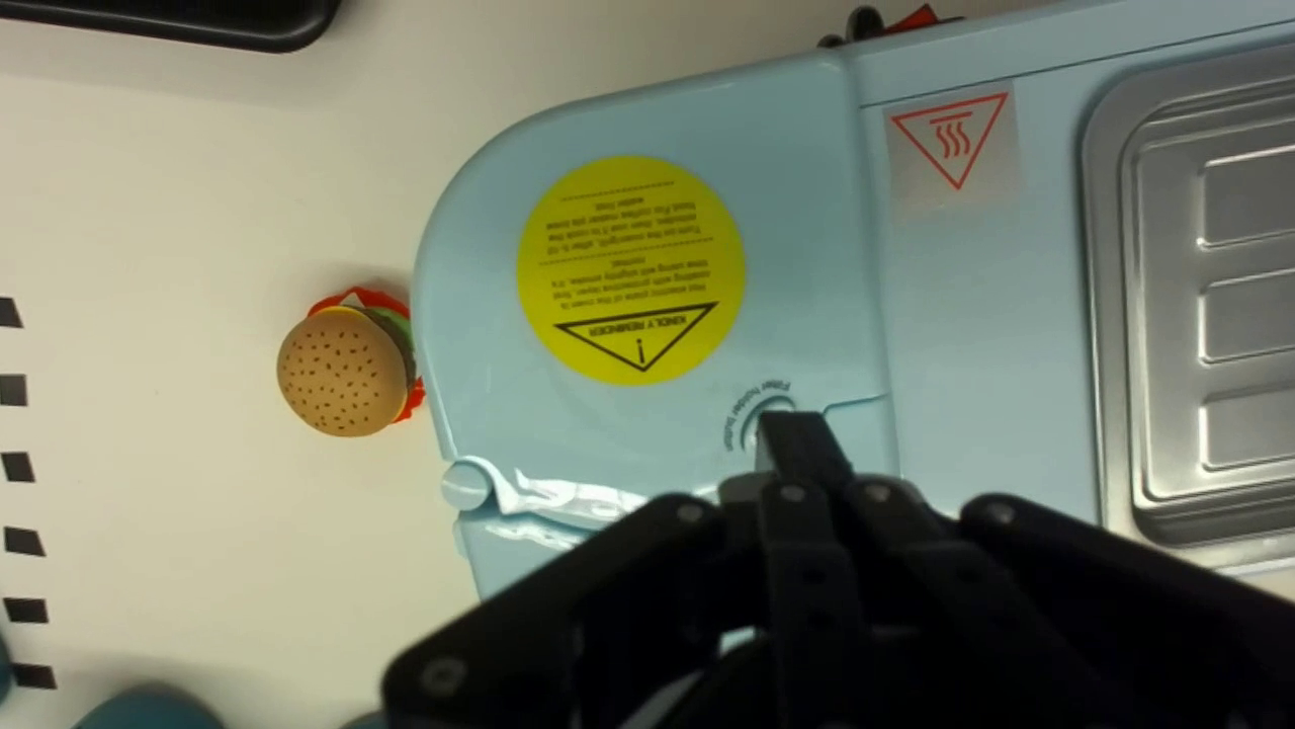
Query: Please work out how wide the yellow sticker is.
Result: Probably around 6.5 cm.
Query: Please compute the straight-line distance between the yellow sticker at (631, 268) and the toy hamburger at (343, 373).
Result: Estimated: 22.2 cm.
